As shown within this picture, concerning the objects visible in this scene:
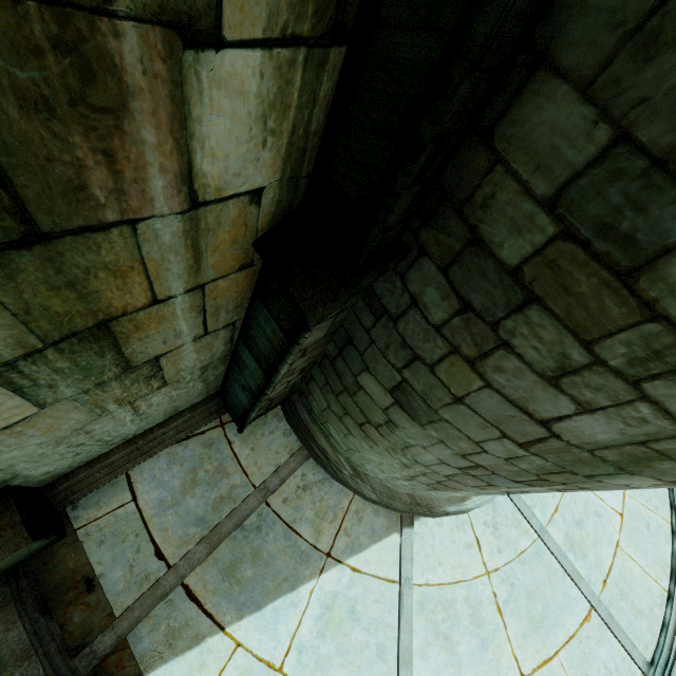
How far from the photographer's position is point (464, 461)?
11.8ft

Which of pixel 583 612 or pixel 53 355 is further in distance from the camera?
pixel 583 612

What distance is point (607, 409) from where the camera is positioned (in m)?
2.10

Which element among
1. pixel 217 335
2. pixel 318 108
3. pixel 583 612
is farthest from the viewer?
pixel 583 612

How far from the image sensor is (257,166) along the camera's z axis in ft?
6.84

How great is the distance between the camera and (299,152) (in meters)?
2.20

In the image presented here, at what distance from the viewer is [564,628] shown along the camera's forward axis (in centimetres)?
587

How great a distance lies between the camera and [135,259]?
2117mm

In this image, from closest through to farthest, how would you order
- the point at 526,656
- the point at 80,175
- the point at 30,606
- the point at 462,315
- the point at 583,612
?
1. the point at 80,175
2. the point at 462,315
3. the point at 30,606
4. the point at 526,656
5. the point at 583,612

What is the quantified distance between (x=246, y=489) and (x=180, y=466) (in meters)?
1.08

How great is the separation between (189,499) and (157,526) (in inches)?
19.6

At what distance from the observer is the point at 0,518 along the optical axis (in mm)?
3586

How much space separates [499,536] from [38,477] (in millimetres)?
7201

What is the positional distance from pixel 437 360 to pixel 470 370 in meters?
0.30

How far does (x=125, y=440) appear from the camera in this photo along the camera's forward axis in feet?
16.0

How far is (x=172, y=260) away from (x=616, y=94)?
2.48 m

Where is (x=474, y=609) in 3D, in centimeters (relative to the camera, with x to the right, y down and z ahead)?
(225, 448, 557)

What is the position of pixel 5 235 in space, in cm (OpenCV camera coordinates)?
(-150, -47, 153)

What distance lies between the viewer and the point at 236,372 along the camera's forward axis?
4.68 meters

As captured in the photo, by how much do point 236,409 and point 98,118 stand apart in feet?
14.7

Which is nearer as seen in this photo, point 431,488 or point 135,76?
point 135,76

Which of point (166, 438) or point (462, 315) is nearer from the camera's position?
point (462, 315)

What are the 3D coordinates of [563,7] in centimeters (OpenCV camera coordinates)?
(91, -133, 136)
